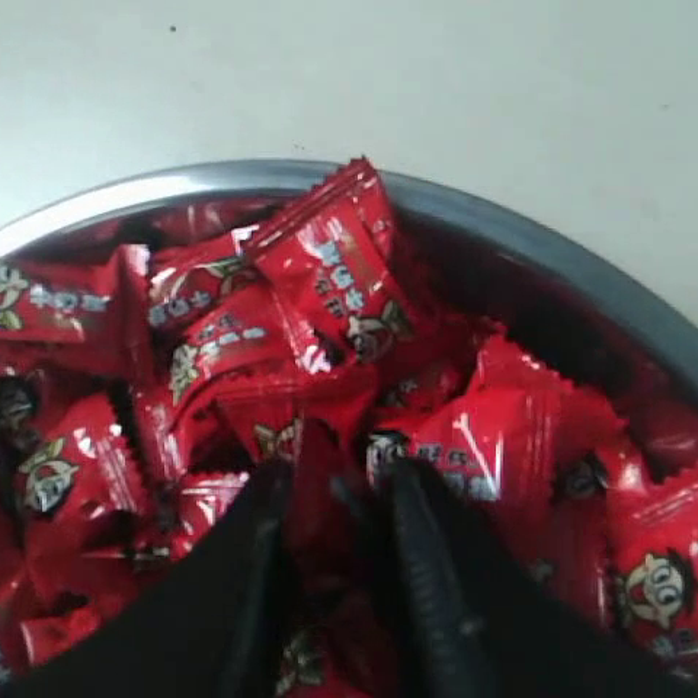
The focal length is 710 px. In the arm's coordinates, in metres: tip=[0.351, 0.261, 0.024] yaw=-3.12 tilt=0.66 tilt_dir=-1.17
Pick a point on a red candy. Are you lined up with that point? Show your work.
Red candy: at (323, 496)
Going straight down, the gripper lands at: (345, 508)
Gap right in the image ≈ 0.000 m
Gap up in the image ≈ 0.001 m
Image right, in the arm's axes = (cos(yaw), sin(yaw)) = (cos(-3.12), sin(-3.12)) = (-1.000, -0.022)
Image up, in the arm's axes = (-sin(yaw), cos(yaw)) = (0.022, -1.000)
Move = gap right × image right + gap up × image up = 0.000 × (-1.000, -0.022) + 0.001 × (0.022, -1.000) = (0.000, -0.001) m
Goal = tip + move = (0.351, 0.261) + (0.000, -0.001) = (0.351, 0.260) m
Distance to move = √(0.000² + (-0.001)²) = 0.001 m
Lined up (within 0.02 m)? 0.001 < 0.02, so yes
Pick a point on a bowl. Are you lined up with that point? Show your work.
Bowl: at (583, 278)
Going straight down, the gripper lands at: (345, 508)
Gap right in the image ≈ 0.041 m
Gap up in the image ≈ 0.039 m
Image right, in the arm's axes = (cos(yaw), sin(yaw)) = (cos(-3.12), sin(-3.12)) = (-1.000, -0.022)
Image up, in the arm's axes = (-sin(yaw), cos(yaw)) = (0.022, -1.000)
Move = gap right × image right + gap up × image up = 0.041 × (-1.000, -0.022) + 0.039 × (0.022, -1.000) = (-0.040, -0.040) m
Goal = tip + move = (0.351, 0.261) + (-0.040, -0.040) = (0.311, 0.221) m
Distance to move = √((-0.040)² + (-0.040)²) = 0.057 m
Lined up (within 0.02 m)? 0.057 ≥ 0.02, so no
